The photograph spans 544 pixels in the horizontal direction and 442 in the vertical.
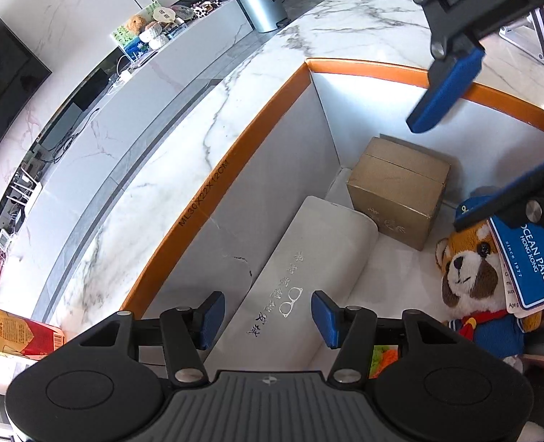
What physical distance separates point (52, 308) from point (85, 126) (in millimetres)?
1003

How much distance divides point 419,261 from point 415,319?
91mm

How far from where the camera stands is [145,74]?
123.0cm

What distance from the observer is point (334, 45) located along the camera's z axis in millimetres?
324

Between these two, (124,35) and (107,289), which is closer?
(107,289)

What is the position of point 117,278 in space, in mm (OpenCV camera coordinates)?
(-178, 65, 268)

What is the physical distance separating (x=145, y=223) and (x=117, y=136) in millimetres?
1307

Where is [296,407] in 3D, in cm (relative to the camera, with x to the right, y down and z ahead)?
(0.5, 3.9, 4.7)

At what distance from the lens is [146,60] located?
1228 mm

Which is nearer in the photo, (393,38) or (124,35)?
(393,38)

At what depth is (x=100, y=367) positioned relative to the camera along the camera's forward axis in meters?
0.052

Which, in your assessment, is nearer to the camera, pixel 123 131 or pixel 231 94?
pixel 231 94

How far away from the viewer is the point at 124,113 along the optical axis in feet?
4.097

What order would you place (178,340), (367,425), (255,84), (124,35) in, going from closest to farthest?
(367,425)
(178,340)
(255,84)
(124,35)

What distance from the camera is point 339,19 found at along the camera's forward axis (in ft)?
1.224

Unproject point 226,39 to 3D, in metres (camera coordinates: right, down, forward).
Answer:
(-0.293, -1.217, 1.480)

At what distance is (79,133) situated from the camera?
3.706 ft

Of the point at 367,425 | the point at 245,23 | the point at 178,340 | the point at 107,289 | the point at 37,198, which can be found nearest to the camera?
the point at 367,425

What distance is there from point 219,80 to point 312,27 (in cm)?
109.0

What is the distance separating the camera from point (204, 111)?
359mm

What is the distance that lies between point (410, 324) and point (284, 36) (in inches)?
19.35

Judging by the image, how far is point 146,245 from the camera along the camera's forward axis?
10.69 inches

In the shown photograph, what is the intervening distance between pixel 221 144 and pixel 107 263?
0.205 meters
